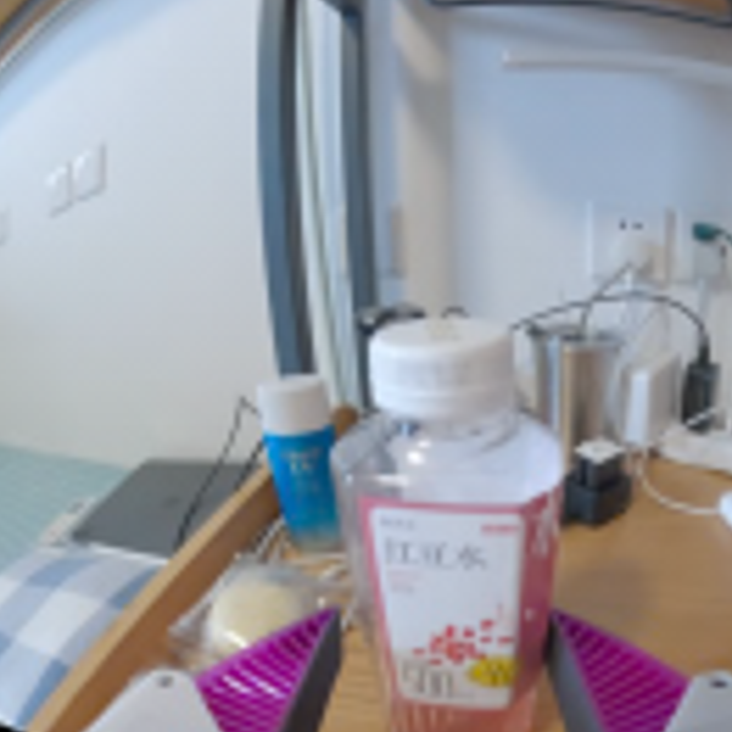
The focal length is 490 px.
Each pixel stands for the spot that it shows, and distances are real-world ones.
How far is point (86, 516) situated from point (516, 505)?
0.66 metres

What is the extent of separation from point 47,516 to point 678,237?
93.8cm

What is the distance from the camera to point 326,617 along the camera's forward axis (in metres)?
0.13

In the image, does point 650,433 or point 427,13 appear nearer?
point 650,433

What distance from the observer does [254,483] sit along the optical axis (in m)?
0.37

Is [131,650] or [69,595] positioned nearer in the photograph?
[131,650]

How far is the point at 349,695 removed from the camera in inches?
8.41

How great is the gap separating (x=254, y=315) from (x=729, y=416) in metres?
0.56

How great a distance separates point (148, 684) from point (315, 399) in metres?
0.22

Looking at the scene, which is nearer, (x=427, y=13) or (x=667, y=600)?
(x=667, y=600)

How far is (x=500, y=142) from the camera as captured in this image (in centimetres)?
46.6

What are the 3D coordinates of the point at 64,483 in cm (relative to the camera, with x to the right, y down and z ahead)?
(-55.6, 18.8, 73.9)

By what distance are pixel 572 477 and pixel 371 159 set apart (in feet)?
1.29

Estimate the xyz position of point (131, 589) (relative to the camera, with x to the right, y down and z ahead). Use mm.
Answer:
(-204, 176, 343)

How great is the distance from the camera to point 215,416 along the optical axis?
69.2 cm

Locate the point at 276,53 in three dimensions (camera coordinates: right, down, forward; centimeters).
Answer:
(-7.5, -23.4, 30.3)

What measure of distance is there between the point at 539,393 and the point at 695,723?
347 mm

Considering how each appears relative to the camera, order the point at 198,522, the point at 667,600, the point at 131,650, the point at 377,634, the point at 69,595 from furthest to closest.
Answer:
1. the point at 198,522
2. the point at 69,595
3. the point at 667,600
4. the point at 131,650
5. the point at 377,634

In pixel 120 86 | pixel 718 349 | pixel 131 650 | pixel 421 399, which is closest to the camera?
pixel 421 399

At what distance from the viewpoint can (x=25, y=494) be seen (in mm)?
716

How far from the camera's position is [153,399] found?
727 millimetres

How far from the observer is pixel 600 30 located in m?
0.39

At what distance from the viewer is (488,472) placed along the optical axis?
120mm
